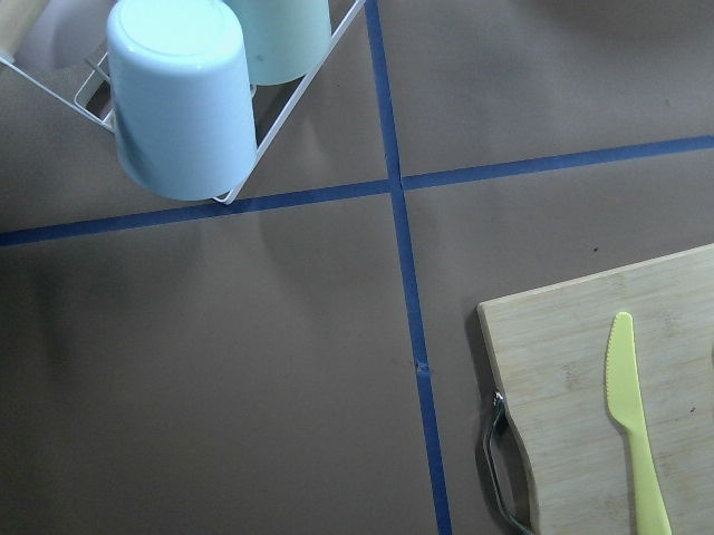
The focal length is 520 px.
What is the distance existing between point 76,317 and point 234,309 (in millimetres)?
114

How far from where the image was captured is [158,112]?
0.23 metres

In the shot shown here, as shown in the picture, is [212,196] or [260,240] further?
[260,240]

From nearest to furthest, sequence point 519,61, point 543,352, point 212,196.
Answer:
point 212,196, point 543,352, point 519,61

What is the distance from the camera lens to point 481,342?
37.4 centimetres

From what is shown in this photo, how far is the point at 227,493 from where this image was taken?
0.37 metres

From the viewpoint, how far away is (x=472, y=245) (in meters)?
0.38

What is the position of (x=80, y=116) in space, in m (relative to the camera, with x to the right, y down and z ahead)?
(-0.203, -0.113, 0.381)

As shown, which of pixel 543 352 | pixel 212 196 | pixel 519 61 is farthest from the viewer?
pixel 519 61

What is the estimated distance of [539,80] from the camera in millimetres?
381

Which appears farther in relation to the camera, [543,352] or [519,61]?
[519,61]

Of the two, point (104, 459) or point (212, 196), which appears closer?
point (212, 196)

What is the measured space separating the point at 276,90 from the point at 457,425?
27.7cm

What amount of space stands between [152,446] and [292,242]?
0.578 ft

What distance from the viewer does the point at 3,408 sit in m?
0.37

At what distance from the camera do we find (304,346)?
1.224 ft

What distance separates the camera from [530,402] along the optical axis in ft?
1.17

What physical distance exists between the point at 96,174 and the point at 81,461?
0.679 ft

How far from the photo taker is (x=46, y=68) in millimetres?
295

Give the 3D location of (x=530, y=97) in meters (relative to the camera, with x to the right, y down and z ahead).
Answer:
(0.128, -0.127, 0.381)

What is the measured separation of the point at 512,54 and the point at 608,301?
19.2 centimetres

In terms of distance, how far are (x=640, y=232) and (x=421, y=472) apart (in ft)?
0.77

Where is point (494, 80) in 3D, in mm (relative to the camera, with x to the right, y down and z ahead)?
(101, -139, 382)
